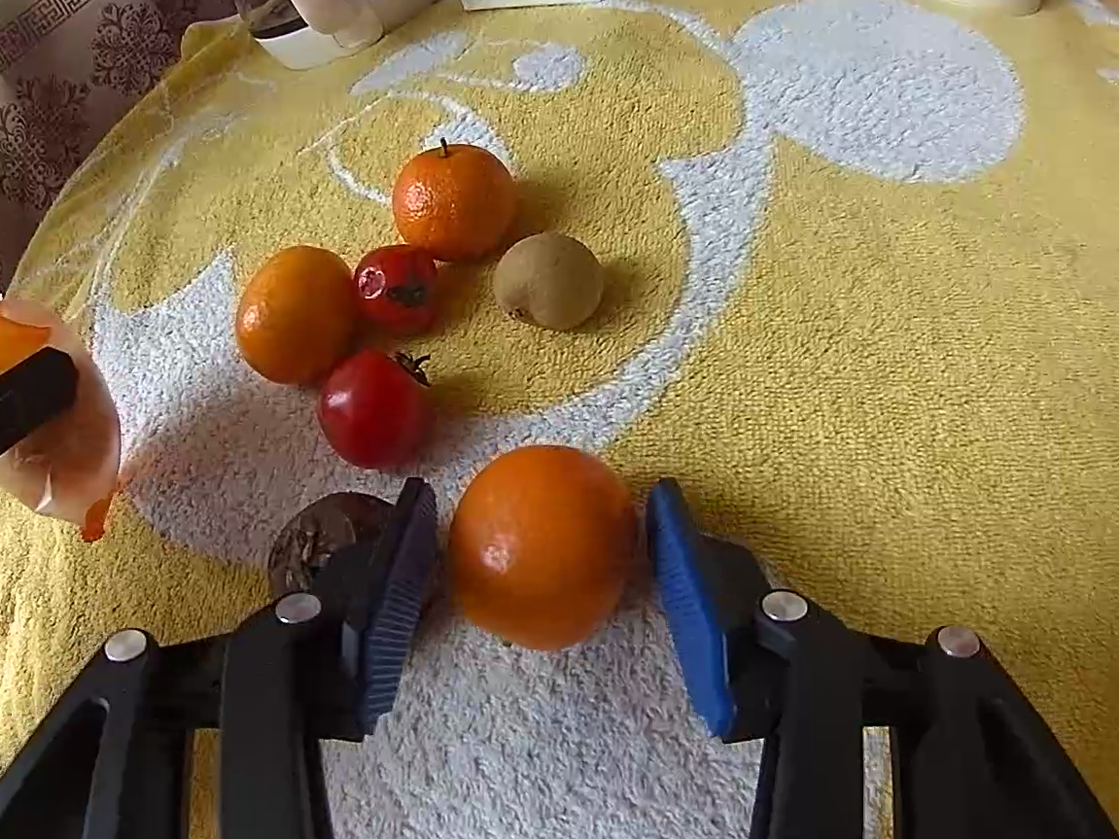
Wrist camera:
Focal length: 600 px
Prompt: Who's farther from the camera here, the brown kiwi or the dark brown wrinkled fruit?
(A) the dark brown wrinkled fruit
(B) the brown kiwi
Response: B

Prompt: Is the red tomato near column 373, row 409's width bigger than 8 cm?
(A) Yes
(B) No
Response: B

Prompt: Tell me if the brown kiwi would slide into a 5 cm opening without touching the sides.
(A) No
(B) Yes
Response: B

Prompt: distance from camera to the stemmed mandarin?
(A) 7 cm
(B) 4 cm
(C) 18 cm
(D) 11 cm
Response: C

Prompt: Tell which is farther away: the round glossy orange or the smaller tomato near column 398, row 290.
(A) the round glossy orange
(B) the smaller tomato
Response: B

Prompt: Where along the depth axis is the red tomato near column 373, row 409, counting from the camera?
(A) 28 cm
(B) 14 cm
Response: B

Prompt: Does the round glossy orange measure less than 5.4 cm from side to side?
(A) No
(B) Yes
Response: B

